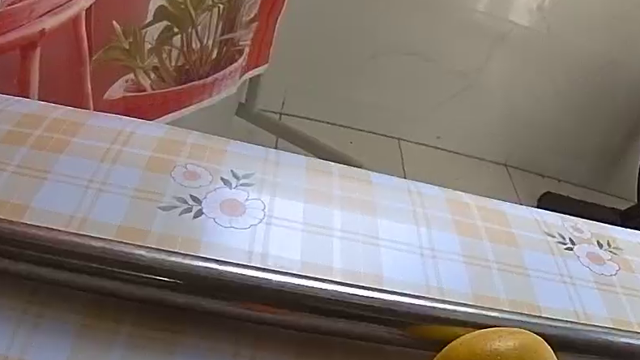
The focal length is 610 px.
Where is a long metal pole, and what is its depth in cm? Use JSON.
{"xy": [59, 258], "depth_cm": 26.5}
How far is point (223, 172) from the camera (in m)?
0.39
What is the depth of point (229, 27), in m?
0.96
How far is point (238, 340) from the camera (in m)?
0.29
